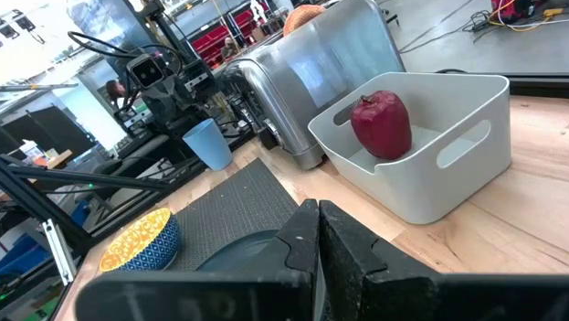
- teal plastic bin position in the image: not in this picture
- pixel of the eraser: not in frame
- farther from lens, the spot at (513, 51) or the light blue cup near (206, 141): spot at (513, 51)
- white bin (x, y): (451, 178)
